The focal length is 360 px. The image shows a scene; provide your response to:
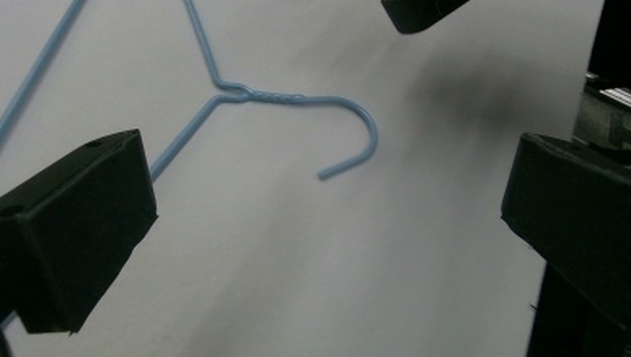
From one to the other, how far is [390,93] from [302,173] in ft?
0.311

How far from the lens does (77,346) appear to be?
13.6 cm

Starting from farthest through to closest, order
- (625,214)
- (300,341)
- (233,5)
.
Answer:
(233,5)
(300,341)
(625,214)

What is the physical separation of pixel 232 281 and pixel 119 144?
0.100 meters

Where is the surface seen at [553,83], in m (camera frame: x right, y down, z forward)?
(0.195, -0.078, 0.292)

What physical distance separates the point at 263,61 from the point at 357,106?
7.1 cm

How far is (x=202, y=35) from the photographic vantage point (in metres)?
0.237

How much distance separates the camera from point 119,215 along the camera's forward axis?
2.96 inches

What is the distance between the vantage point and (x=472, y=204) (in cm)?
21.2

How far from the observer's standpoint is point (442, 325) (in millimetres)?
171

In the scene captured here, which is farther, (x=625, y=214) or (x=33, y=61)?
(x=33, y=61)

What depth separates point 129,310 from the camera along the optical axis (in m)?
0.146

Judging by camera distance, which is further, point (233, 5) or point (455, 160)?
point (233, 5)

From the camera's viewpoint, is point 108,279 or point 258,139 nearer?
point 108,279

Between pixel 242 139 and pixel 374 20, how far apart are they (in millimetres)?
163

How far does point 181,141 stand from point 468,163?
176 millimetres

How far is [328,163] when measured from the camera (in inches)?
8.11

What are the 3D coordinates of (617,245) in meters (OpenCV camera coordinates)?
(0.053, 0.012, 0.063)

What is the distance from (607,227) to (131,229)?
96mm

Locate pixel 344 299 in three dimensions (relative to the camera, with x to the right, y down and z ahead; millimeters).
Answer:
(14, 57, 167)

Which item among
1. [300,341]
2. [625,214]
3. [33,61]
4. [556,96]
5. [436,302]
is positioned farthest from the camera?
[556,96]

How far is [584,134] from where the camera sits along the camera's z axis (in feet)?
4.139

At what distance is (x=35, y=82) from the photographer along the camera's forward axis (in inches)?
7.58
